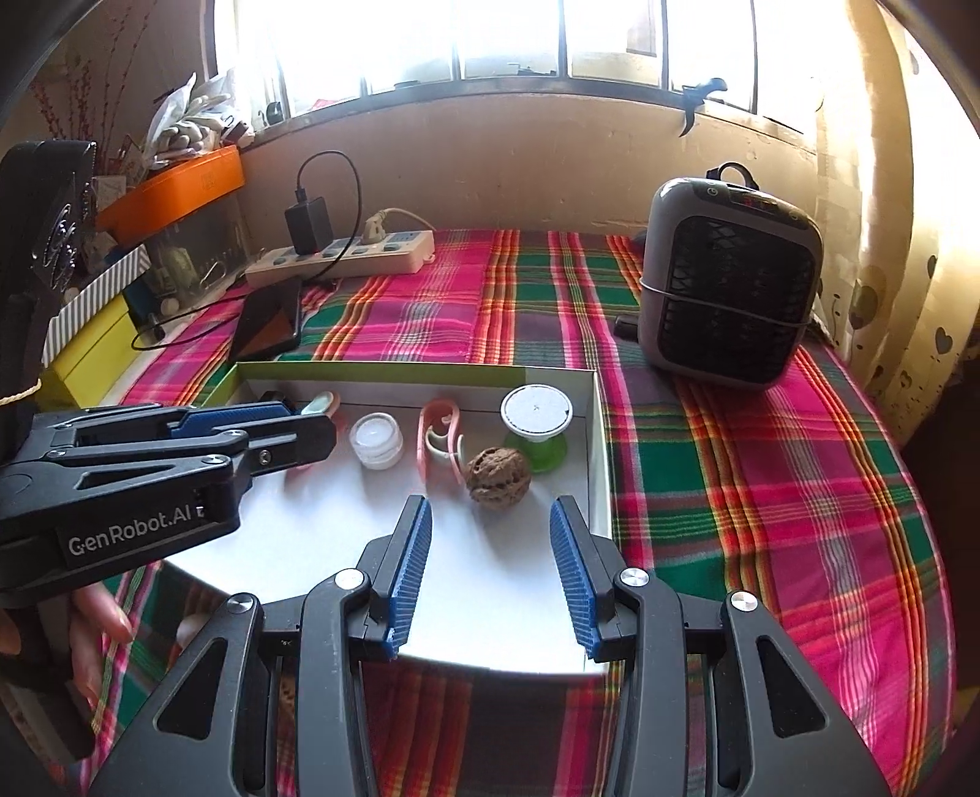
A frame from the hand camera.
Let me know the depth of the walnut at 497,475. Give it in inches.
6.3 in
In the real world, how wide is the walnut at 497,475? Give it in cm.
3.0 cm
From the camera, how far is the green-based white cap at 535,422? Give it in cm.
17.2 cm
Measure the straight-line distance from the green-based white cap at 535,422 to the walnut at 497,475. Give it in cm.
3.1 cm
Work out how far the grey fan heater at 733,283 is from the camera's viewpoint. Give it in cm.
17.5 cm
